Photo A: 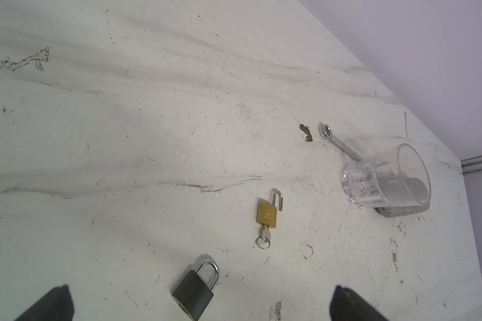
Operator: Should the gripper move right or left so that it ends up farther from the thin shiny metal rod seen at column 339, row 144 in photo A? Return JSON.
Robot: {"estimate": "left"}
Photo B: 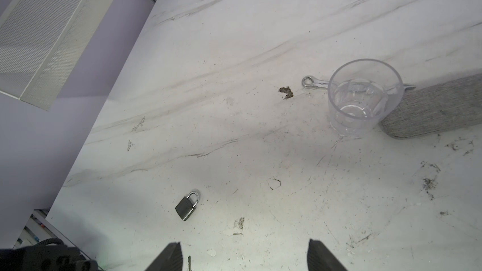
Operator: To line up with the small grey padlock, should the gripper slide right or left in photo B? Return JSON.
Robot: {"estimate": "left"}
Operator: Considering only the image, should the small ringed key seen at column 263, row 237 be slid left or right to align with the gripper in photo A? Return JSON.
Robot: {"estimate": "left"}
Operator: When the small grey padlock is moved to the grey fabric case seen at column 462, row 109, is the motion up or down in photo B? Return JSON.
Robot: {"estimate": "up"}
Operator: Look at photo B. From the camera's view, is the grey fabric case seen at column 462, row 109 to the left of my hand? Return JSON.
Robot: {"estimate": false}
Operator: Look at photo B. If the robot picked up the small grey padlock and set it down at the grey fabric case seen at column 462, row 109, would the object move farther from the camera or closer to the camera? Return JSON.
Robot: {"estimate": "closer"}
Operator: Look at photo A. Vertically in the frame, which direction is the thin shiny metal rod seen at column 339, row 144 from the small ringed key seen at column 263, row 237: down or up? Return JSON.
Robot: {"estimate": "up"}
